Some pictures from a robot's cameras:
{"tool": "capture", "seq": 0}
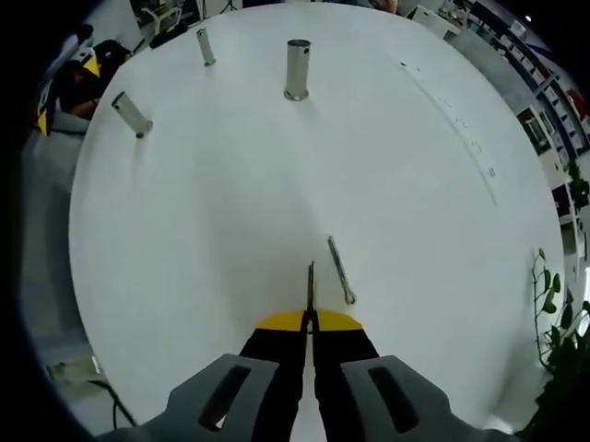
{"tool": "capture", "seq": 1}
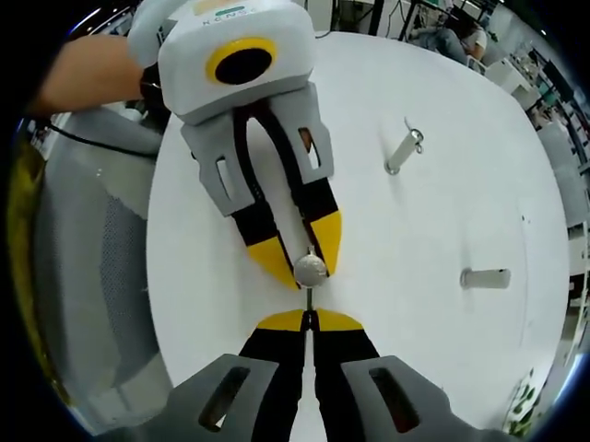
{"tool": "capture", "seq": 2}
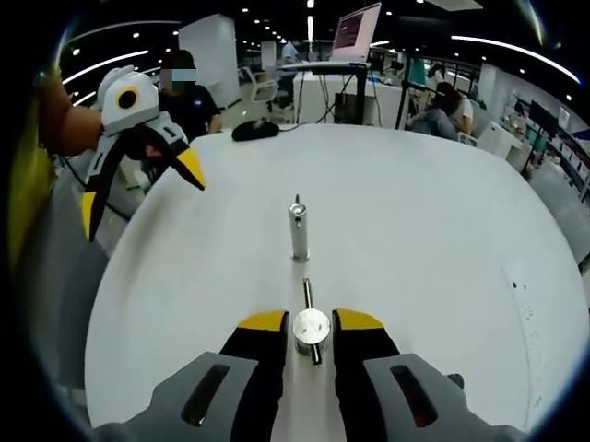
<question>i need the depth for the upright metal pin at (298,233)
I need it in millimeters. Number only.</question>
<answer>160</answer>
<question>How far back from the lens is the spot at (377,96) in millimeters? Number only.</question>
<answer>1469</answer>
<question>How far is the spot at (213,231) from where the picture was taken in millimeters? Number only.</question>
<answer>219</answer>
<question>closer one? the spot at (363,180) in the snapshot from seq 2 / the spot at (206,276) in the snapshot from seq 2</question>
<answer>spot at (206,276) in the snapshot from seq 2</answer>
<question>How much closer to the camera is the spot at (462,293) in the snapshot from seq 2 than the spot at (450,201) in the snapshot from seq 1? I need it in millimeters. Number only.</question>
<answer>35</answer>
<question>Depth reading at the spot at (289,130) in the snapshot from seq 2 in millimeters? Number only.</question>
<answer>434</answer>
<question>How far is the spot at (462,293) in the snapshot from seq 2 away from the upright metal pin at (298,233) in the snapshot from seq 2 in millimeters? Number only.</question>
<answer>190</answer>
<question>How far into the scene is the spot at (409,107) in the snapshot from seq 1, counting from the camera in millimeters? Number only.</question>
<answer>219</answer>
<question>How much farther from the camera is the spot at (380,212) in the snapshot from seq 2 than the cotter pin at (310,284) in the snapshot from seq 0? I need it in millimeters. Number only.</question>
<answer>105</answer>
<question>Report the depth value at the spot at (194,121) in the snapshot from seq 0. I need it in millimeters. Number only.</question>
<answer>157</answer>
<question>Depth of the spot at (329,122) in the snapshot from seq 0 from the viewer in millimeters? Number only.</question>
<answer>164</answer>
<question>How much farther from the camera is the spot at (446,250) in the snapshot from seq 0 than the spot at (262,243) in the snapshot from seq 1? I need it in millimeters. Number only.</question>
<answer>25</answer>
